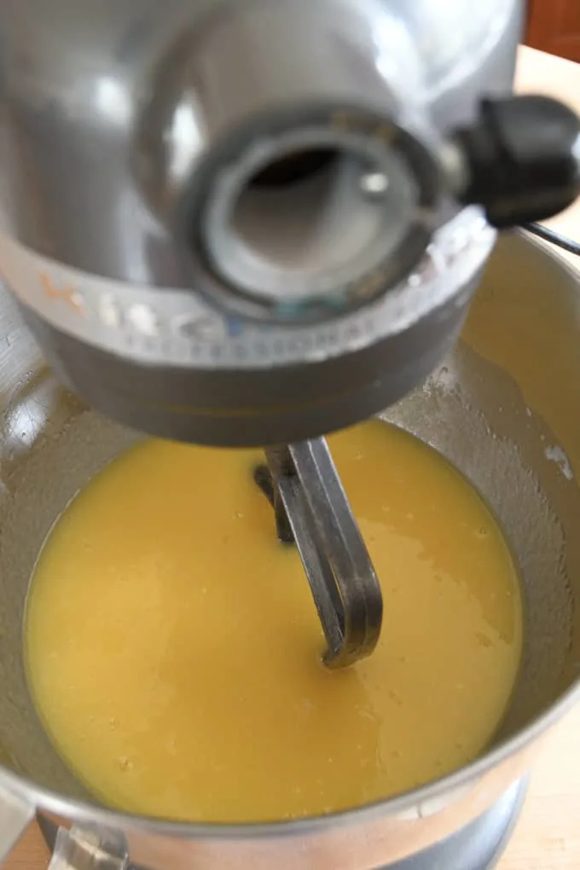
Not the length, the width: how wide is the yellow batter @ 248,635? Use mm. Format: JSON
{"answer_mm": 190}

